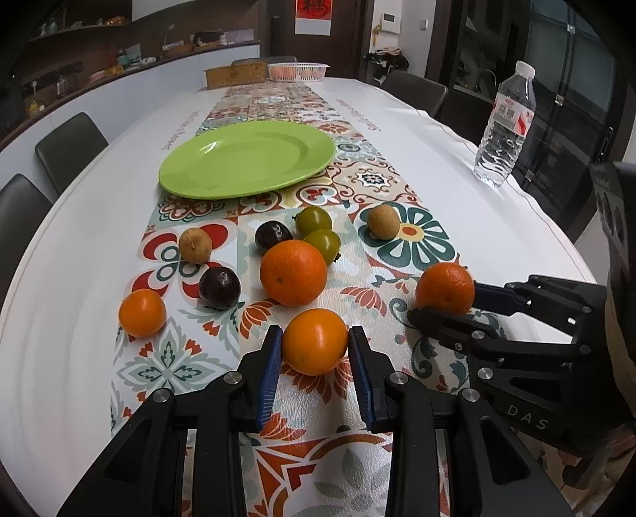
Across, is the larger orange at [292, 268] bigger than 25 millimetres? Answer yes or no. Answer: Yes.
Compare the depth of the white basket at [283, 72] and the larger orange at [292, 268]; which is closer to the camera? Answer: The larger orange.
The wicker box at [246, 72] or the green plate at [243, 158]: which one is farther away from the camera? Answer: The wicker box.
